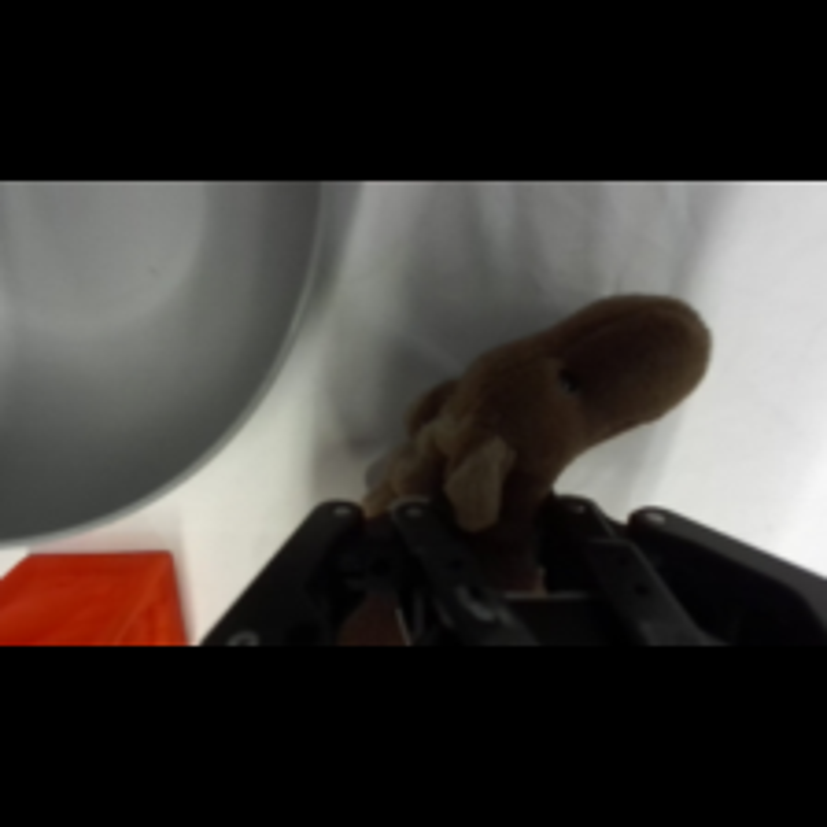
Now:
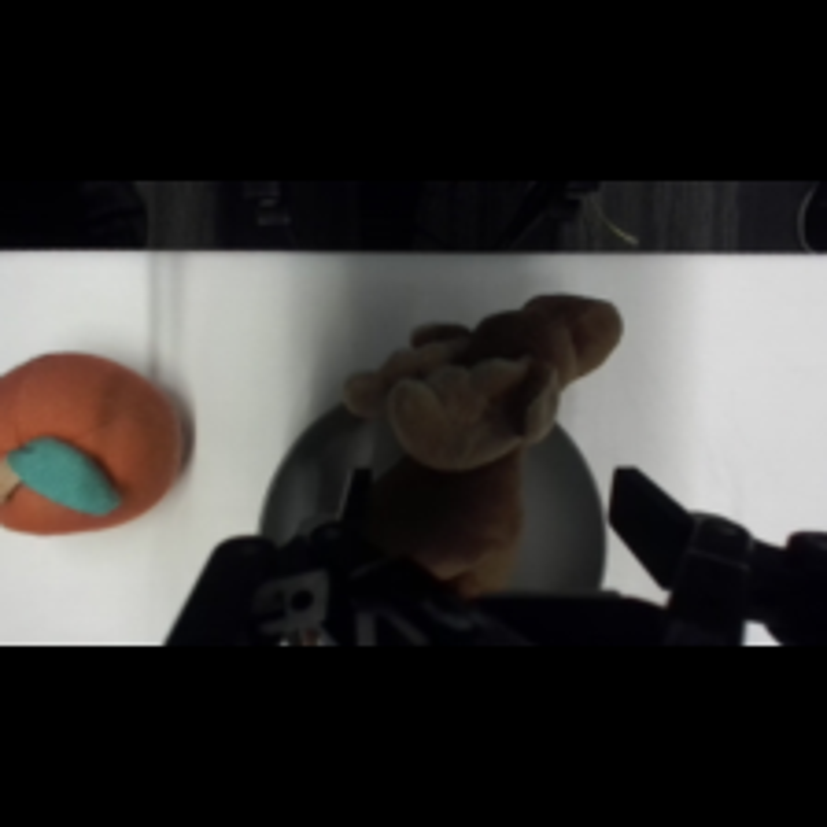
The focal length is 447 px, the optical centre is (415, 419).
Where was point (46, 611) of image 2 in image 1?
out of view
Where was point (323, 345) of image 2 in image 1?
out of view
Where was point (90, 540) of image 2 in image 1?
out of view
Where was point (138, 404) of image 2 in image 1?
out of view
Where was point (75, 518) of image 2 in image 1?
out of view
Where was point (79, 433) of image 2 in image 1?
out of view
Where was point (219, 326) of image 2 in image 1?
out of view
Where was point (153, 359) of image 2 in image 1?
out of view
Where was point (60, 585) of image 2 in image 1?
out of view
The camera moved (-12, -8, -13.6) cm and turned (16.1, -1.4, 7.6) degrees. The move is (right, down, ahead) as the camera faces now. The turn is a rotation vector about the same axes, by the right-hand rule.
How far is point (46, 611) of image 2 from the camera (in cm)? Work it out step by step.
Same point in image 1: out of view, so can't triangulate
Estimated depth ≈ 26.9 cm
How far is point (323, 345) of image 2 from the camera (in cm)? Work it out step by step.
Same point in image 1: out of view, so can't triangulate
Estimated depth ≈ 27.5 cm
